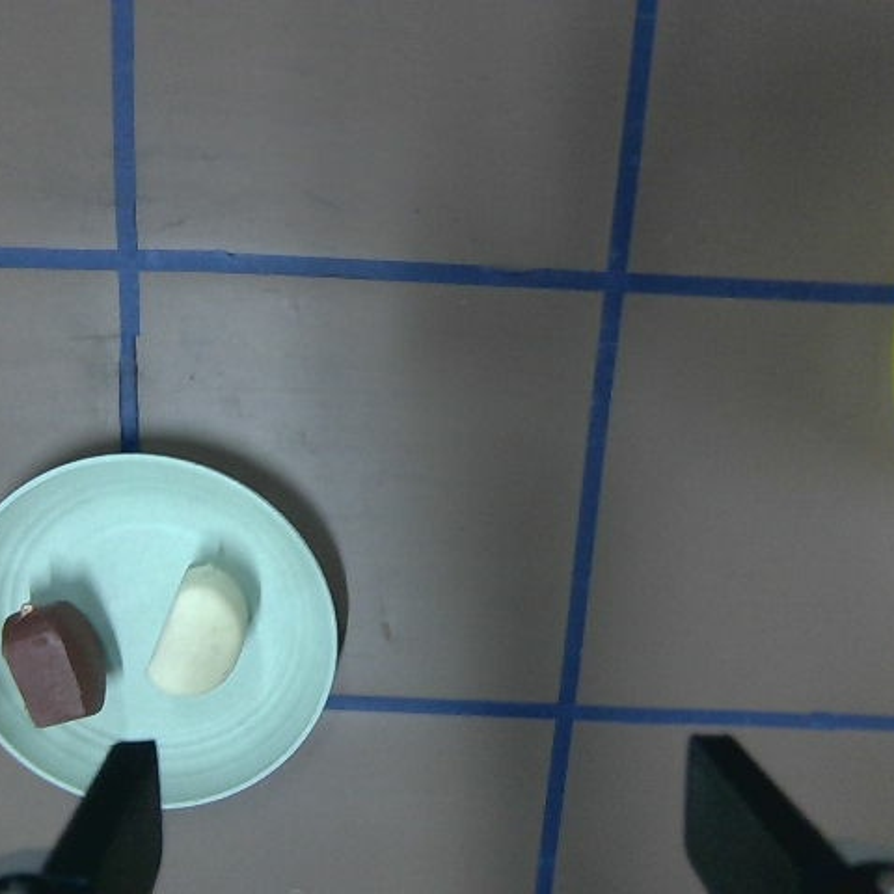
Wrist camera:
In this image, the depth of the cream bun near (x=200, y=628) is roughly 42.4 centimetres.
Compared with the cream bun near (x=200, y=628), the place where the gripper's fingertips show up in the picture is lower.
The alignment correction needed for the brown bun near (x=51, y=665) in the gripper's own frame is 16.0 centimetres left and 7.7 centimetres down.
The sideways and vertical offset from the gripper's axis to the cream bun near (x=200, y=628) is 8.6 centimetres left and 5.8 centimetres down.
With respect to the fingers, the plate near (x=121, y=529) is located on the left.
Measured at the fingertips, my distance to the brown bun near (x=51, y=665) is 31.4 centimetres.
